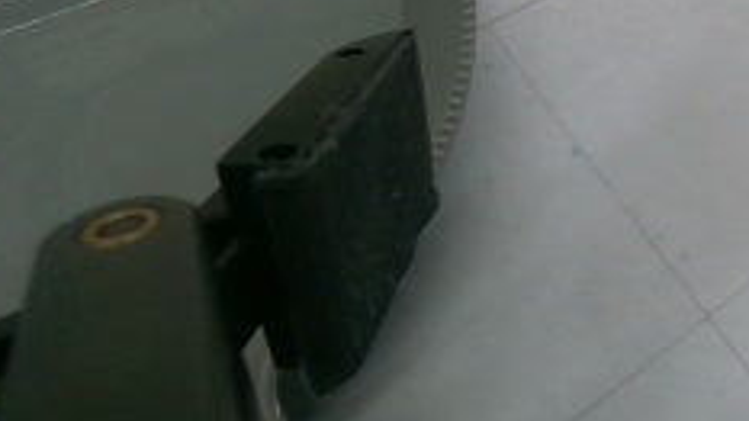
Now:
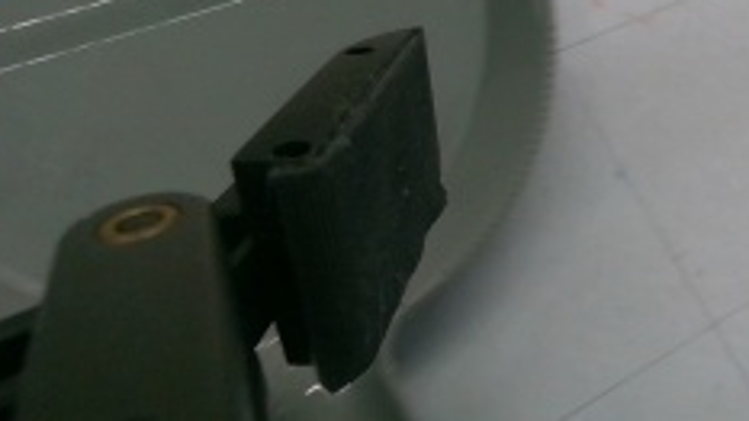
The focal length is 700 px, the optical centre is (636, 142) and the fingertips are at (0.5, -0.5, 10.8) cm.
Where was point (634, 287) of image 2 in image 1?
[607, 282]
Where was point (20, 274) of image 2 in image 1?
out of view
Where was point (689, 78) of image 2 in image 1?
[647, 37]
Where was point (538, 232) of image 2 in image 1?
[483, 229]
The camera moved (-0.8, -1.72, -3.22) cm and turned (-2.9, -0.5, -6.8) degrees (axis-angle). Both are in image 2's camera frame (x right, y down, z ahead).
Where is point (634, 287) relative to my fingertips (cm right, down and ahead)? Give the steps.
In image 1: (607, 282)
Lens distortion: small
With the camera's turn undone = (607, 282) rotated by (2.9, 0.5, 6.8) degrees = (599, 242)
Parallax in y = 242 − 287 = -45 px
Pixels from centre = 242 − 142 = 100 px
Depth = (focal length × move down − pixels from centre × move ahead) ÷ parallax = (700 × (-1.72) − 100 × (-3.22)) ÷ (-45) = (-1204 − (-322)) ÷ (-45) = -882 ÷ (-45) = 19.6 cm
Right of the camera = (x − centre x) × depth ÷ focal length = (634 − 636) × 19.6 ÷ 700 = -0.1 cm
Down from the camera = (y − centre y) × depth ÷ focal length = (287 − 142) × 19.6 ÷ 700 = 4.1 cm
From the fingertips = (right, down, depth) − fingertips = (-0.1, 4.1, 19.6) − (0.5, -0.5, 10.8) = (-0.6, 4.6, 8.8) cm
Would the fingertips close on that exact spot? no
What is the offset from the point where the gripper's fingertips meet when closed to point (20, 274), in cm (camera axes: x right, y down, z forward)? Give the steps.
In image 1: out of view, so can't triangulate
Estimated depth ≈ 16.2 cm
Right of the camera ≈ -14.4 cm
Down from the camera ≈ 3.1 cm
From the fingertips = (right, down, depth) − fingertips = (-14.4, 3.1, 16.2) − (0.5, -0.5, 10.8) = (-14.9, 3.6, 5.4) cm
Would the fingertips close on that exact spot? no
